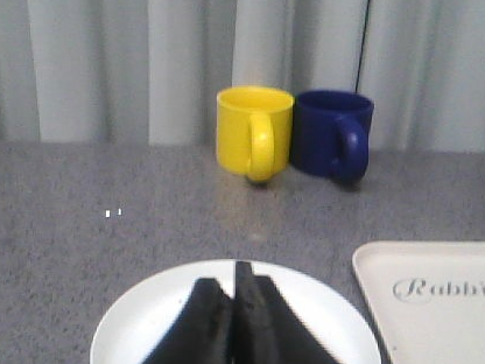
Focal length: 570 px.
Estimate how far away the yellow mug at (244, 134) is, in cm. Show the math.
Actual size ≈ 8.3 cm
Edge pixels: (217, 134), (290, 134)
Size in the image = 290 - 217 = 73 px
Distance = focal length · actual size / size in the image = 570 · 8.3 / 73 = 64.8 cm
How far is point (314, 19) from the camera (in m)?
0.666
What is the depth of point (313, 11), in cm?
66.3
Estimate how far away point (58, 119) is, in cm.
71.3
